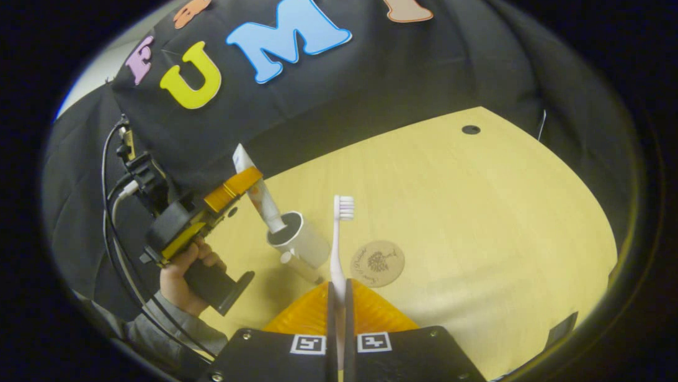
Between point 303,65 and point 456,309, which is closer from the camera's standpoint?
point 456,309

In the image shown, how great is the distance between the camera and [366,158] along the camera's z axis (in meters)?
0.518

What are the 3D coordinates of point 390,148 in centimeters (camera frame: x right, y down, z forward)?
(13.7, -13.0, 51.1)

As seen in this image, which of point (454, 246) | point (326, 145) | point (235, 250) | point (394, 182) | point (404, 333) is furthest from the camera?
point (326, 145)

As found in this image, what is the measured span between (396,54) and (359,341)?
2.078 ft

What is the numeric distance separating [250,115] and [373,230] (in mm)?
604

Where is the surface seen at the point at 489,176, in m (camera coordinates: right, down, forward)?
(0.280, -0.035, 0.294)

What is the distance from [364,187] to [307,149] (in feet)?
1.156

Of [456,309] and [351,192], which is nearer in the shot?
[456,309]

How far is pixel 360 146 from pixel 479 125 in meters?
0.369

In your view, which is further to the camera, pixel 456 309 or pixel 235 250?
pixel 235 250

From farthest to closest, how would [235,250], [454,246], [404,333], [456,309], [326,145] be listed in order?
[326,145]
[235,250]
[454,246]
[456,309]
[404,333]

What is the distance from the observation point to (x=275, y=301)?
277 millimetres

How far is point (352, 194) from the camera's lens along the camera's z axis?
1.373ft

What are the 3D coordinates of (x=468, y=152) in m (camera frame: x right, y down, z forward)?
(0.284, -0.100, 0.366)

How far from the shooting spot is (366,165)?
49.1 centimetres

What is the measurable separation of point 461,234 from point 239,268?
0.452 meters

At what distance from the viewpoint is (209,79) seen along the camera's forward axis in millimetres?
505

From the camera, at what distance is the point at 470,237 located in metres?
0.232

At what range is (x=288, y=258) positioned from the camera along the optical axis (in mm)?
221

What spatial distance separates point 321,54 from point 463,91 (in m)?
0.444

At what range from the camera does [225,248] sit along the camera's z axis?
491 mm

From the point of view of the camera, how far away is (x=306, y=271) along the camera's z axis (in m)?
0.240
